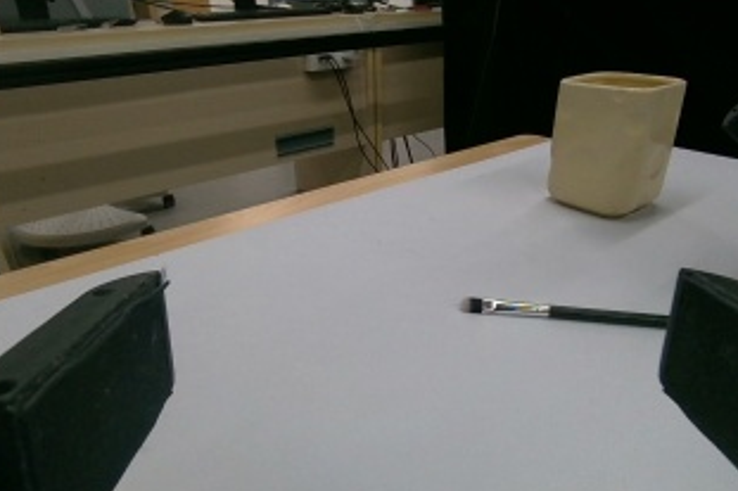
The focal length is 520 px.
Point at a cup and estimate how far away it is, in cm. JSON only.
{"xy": [618, 141], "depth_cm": 41.1}
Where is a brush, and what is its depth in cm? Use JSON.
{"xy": [570, 314], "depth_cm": 31.5}
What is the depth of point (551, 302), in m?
0.332
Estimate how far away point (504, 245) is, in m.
0.408
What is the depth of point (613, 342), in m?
0.293
